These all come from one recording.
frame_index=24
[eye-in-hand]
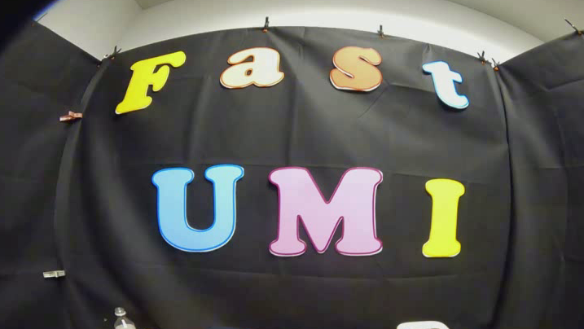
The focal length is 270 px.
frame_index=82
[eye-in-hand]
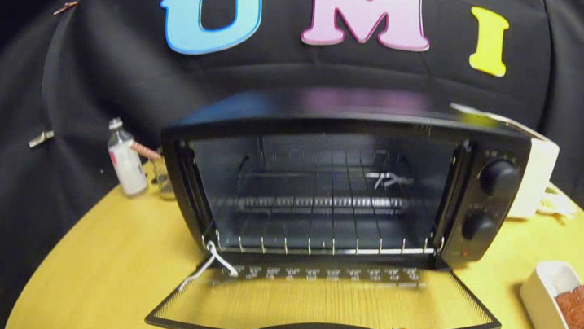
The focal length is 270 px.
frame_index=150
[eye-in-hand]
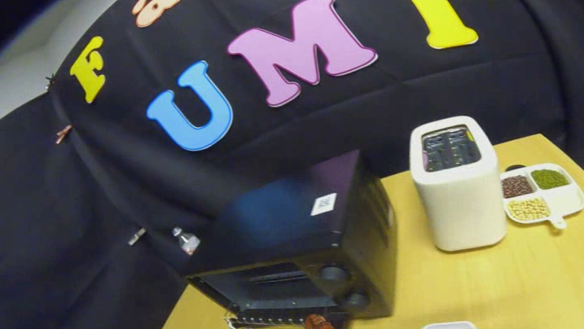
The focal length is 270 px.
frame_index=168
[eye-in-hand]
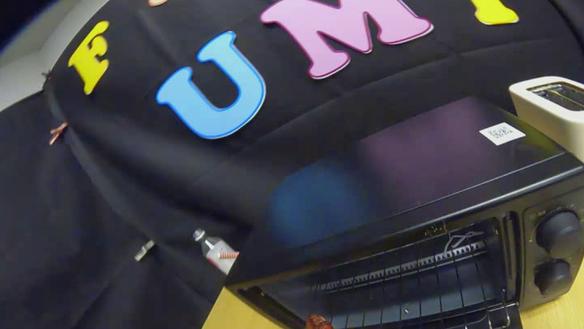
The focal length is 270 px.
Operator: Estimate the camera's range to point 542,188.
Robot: Roughly 10.7 centimetres.
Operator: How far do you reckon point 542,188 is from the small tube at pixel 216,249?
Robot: Roughly 59.2 centimetres.
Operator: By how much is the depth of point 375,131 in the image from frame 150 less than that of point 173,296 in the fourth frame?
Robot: 11.9 centimetres.
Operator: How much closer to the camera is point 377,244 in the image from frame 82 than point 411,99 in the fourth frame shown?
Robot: 33.1 centimetres.
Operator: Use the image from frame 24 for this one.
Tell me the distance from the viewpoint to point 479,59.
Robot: Roughly 99.2 centimetres.
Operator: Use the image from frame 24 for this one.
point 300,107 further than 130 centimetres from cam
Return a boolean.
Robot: False
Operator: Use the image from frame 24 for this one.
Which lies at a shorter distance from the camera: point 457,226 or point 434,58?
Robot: Point 457,226.
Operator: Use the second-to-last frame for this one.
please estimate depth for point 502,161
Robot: Roughly 44.5 centimetres.
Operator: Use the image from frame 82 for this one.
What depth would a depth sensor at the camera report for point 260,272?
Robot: Roughly 28.2 centimetres.
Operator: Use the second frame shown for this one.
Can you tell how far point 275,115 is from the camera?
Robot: Roughly 20.5 centimetres.
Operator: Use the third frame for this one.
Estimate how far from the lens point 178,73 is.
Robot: Roughly 80.5 centimetres.
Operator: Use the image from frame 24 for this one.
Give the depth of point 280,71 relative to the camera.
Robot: Roughly 95.0 centimetres.
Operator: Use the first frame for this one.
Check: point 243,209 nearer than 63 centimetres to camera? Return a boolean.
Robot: False
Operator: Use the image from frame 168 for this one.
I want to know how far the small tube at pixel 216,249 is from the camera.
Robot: Roughly 55.8 centimetres.
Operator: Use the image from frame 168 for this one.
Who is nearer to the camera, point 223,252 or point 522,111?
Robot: Point 522,111.
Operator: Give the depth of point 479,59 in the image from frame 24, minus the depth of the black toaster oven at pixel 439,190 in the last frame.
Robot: 82.9 centimetres.
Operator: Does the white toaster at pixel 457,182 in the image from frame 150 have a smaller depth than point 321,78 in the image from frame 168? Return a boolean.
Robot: True
